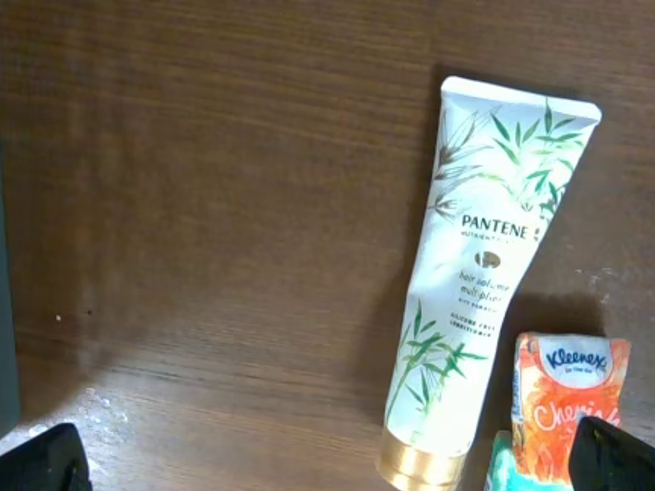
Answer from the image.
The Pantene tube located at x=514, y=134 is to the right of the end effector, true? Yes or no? Yes
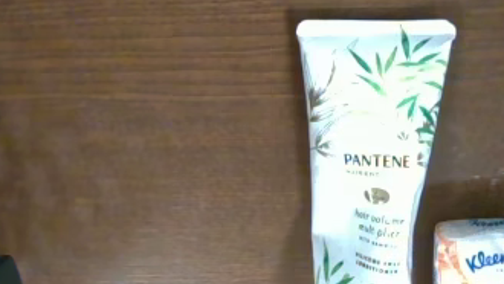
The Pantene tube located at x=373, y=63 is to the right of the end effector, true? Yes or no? Yes
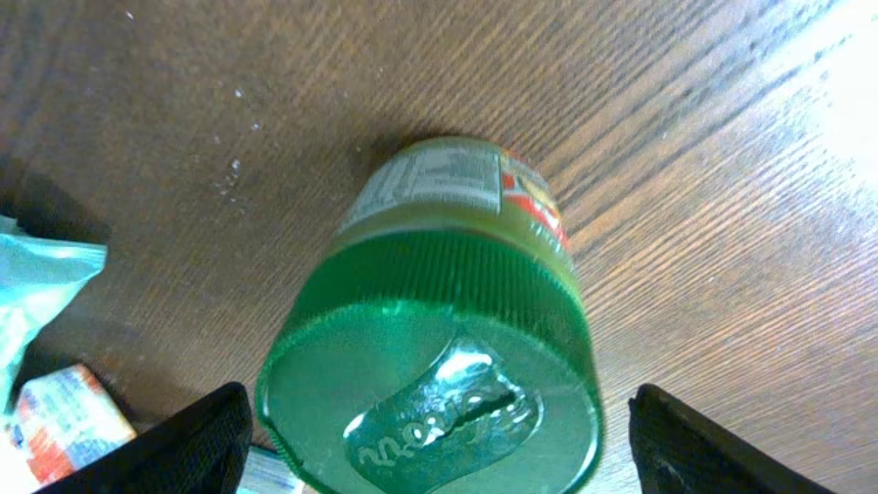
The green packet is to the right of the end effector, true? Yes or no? No
